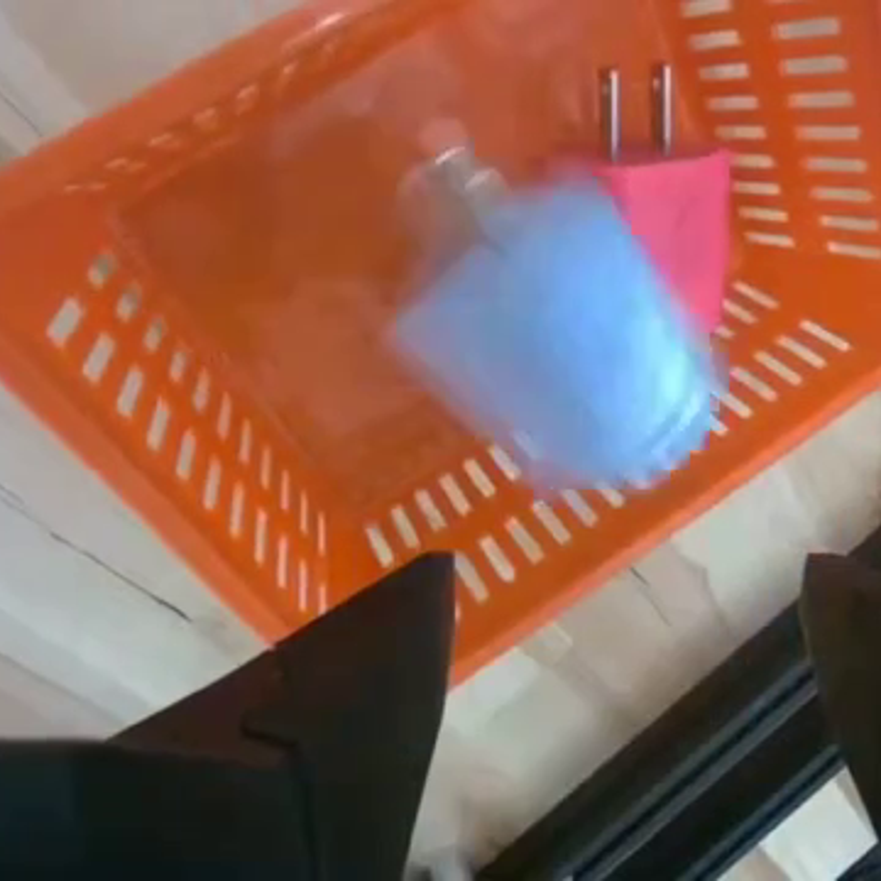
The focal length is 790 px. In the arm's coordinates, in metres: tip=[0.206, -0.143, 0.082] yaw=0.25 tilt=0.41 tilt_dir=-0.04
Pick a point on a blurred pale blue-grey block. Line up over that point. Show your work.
Blurred pale blue-grey block: at (554, 331)
Going straight down, the gripper lands at: (479, 395)
Offset right in the image ~ 0.013 m
Offset up in the image ~ 0.015 m
Image right, in the arm's axes = (cos(yaw), sin(yaw)) = (cos(0.25), sin(0.25)) = (0.969, 0.247)
Image up, in the arm's axes = (-sin(yaw), cos(yaw)) = (-0.247, 0.969)
Move = offset right * image right + offset up * image up = 0.013 * (0.969, 0.247) + 0.015 * (-0.247, 0.969) = (0.009, 0.018) m
New position = tip + move = (0.206, -0.143) + (0.009, 0.018) = (0.215, -0.125) m
Distance to move = sqrt(0.009**2 + 0.018**2) = 0.02012 m
Lined up before the move (within 0.02 m)? 0.02012 >= 0.02, so no
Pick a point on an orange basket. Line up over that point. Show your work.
Orange basket: at (382, 529)
Going straight down, the gripper lands at: (479, 395)
Offset right in the image ~ -0.021 m
Offset up in the image ~ -0.038 m
Image right, in the arm's axes = (cos(yaw), sin(yaw)) = (cos(0.25), sin(0.25)) = (0.969, 0.247)
Image up, in the arm's axes = (-sin(yaw), cos(yaw)) = (-0.247, 0.969)
Move = offset right * image right + offset up * image up = -0.021 * (0.969, 0.247) + (-0.038) * (-0.247, 0.969) = (-0.011, -0.042) m
New position = tip + move = (0.206, -0.143) + (-0.011, -0.042) = (0.195, -0.185) m
Distance to move = sqrt((-0.011)**2 + (-0.042)**2) = 0.043 m
Lined up before the move (within 0.02 m)? 0.043 >= 0.02, so no
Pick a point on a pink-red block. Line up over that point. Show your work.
Pink-red block: at (688, 209)
Going straight down, the gripper lands at: (479, 395)
Offset right in the image ~ 0.046 m
Offset up in the image ~ 0.036 m
Image right, in the arm's axes = (cos(yaw), sin(yaw)) = (cos(0.25), sin(0.25)) = (0.969, 0.247)
Image up, in the arm's axes = (-sin(yaw), cos(yaw)) = (-0.247, 0.969)
Move = offset right * image right + offset up * image up = 0.046 * (0.969, 0.247) + 0.036 * (-0.247, 0.969) = (0.036, 0.046) m
New position = tip + move = (0.206, -0.143) + (0.036, 0.046) = (0.242, -0.097) m
Distance to move = sqrt(0.036**2 + 0.046**2) = 0.058 m
Lined up before the move (within 0.02 m)? 0.058 >= 0.02, so no
